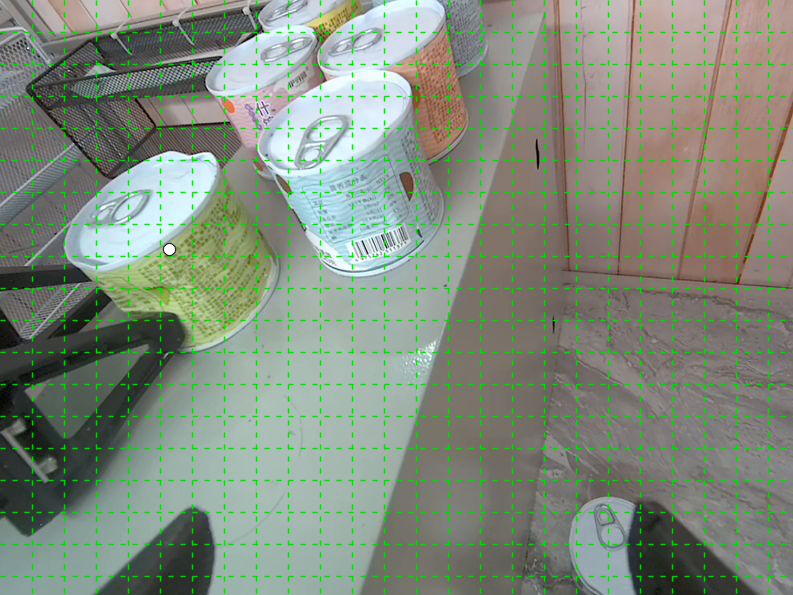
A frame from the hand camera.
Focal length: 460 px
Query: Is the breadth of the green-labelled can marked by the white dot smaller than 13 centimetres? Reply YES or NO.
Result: YES
